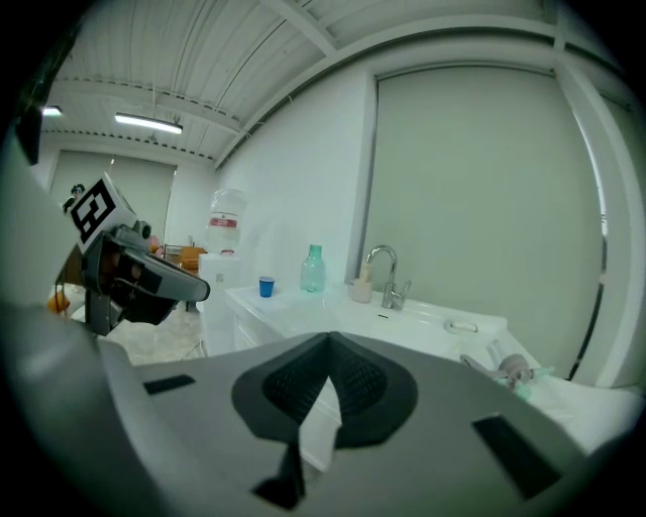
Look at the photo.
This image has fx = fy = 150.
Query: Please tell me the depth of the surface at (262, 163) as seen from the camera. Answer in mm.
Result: 1554mm
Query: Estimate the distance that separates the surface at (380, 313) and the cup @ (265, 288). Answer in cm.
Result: 47.3cm
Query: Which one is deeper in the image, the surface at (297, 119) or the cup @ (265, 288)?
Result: the surface at (297, 119)
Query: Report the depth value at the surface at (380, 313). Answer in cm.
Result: 57.1cm
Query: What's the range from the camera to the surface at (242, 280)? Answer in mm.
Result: 1672mm
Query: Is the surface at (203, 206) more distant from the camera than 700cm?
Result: no
